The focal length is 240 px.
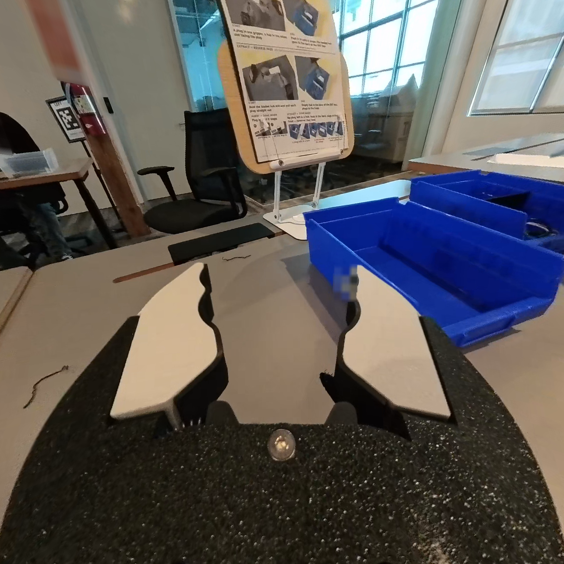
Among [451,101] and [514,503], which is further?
[451,101]

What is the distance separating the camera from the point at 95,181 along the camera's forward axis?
3.063 m

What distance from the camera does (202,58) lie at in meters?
3.030

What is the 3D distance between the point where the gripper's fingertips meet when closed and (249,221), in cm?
58.1

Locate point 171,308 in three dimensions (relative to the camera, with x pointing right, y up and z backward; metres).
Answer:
(-0.042, -0.010, -0.090)

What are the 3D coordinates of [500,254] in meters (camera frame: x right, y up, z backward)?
(0.301, 0.038, -0.326)

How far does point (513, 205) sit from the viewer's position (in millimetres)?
536

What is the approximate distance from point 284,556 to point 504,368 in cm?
35.5

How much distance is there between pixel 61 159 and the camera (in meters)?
2.776

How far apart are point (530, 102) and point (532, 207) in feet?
13.197

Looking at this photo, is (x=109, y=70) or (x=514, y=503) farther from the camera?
(x=109, y=70)

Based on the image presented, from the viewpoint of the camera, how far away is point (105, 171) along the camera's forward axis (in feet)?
6.582

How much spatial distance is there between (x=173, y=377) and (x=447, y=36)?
16.352ft

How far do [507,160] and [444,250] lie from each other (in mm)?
796

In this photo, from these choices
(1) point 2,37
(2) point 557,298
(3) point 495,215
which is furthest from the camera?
(1) point 2,37

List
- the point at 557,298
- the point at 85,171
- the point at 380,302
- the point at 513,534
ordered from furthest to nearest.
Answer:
the point at 85,171 > the point at 557,298 > the point at 380,302 > the point at 513,534

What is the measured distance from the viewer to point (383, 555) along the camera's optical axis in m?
0.036

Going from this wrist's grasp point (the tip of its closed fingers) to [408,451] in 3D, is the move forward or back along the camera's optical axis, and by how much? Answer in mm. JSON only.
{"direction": "back", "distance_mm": 95}

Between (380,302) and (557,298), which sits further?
(557,298)

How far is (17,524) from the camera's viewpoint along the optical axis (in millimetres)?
41

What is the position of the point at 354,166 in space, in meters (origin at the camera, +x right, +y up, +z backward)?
(1.079, 1.708, -3.496)

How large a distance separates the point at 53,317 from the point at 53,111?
2667mm

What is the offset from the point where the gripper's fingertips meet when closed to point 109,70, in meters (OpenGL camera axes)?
(-1.937, 2.360, -2.514)

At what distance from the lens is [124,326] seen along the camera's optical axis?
0.082 meters

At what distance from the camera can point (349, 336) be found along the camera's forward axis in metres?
0.079

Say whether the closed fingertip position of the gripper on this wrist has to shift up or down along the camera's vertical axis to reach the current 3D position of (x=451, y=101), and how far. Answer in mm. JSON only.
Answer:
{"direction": "up", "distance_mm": 2630}

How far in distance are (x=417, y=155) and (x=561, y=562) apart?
495.1 centimetres
